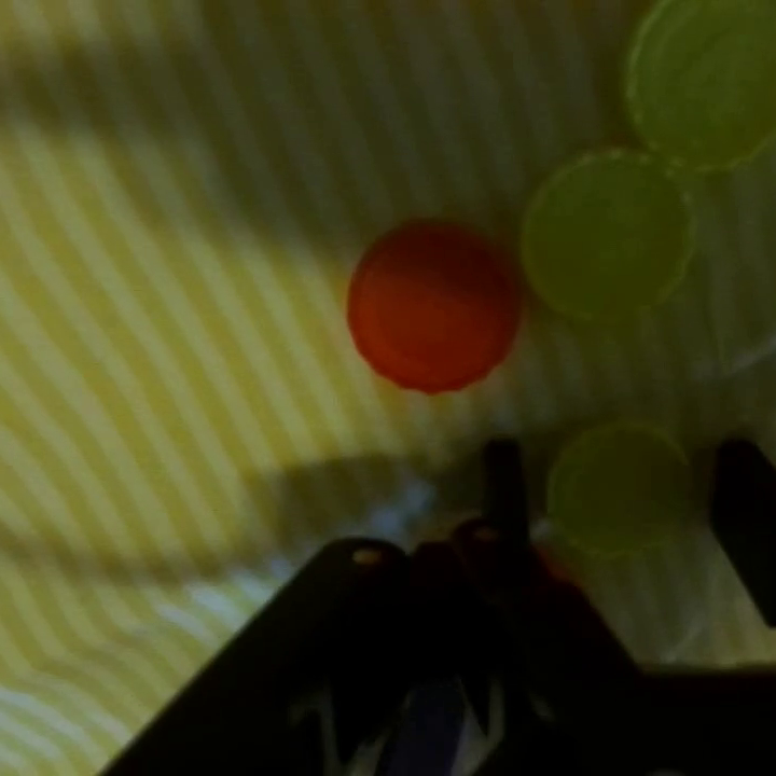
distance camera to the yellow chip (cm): 16.2
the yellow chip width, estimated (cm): 3.1
